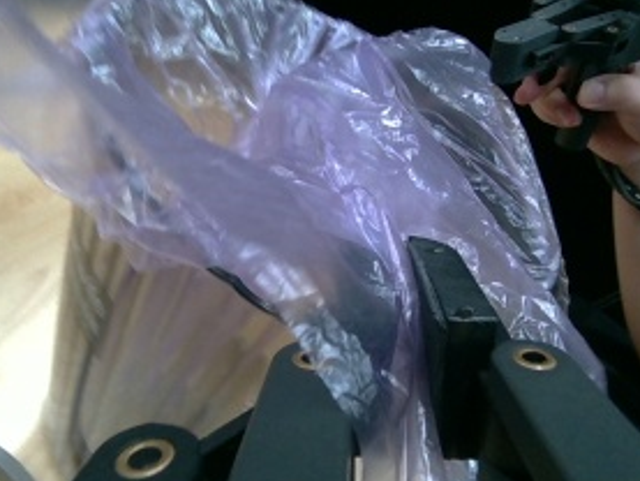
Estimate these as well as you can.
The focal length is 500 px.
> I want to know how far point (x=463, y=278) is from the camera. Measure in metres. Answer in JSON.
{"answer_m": 0.089}
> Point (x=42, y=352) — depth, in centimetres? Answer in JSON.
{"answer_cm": 34.0}
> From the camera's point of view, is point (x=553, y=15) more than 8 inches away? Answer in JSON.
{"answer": true}
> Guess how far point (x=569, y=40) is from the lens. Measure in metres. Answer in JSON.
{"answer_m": 0.269}
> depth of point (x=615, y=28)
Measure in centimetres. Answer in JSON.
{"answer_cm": 26.7}
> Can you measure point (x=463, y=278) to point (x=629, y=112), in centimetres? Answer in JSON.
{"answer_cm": 31.7}
